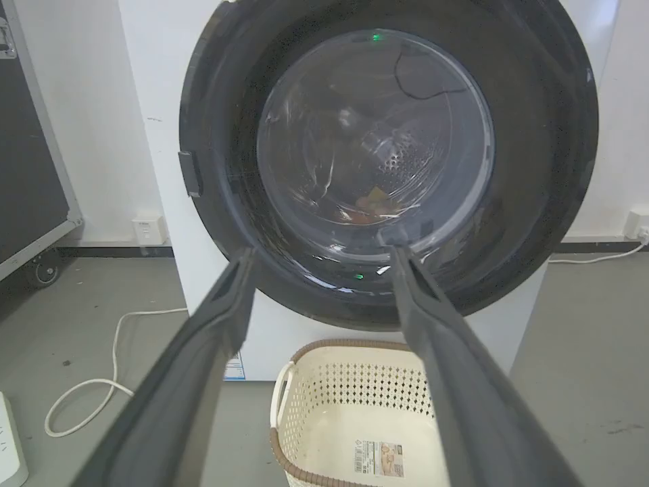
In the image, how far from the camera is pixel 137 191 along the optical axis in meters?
1.109

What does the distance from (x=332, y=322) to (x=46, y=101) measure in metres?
1.113

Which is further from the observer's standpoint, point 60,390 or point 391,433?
point 60,390

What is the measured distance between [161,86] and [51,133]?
2.853ft

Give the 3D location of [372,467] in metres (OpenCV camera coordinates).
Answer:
(0.082, 0.377, 0.555)

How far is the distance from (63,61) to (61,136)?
0.231m

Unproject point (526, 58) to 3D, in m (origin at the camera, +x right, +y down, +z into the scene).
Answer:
(0.230, -0.211, 0.359)

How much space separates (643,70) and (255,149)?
1.141m

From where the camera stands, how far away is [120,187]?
1.103 meters

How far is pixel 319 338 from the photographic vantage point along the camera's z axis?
62.3 cm

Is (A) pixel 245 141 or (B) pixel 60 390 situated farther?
(B) pixel 60 390

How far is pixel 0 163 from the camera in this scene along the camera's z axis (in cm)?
84.1

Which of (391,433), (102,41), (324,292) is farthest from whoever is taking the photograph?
(102,41)

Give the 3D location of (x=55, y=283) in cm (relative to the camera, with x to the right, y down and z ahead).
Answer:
(-90.1, 13.5, 109.6)

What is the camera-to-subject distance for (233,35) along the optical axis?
14.69 inches

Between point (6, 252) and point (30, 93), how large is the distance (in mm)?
463

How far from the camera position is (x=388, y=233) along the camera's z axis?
1.761 ft

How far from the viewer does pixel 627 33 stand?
0.820 meters

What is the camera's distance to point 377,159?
0.492 metres

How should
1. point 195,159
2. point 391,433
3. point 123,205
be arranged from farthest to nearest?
1. point 123,205
2. point 391,433
3. point 195,159

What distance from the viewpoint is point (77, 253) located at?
4.030 ft

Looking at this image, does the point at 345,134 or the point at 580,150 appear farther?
the point at 345,134

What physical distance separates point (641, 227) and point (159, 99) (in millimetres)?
1438
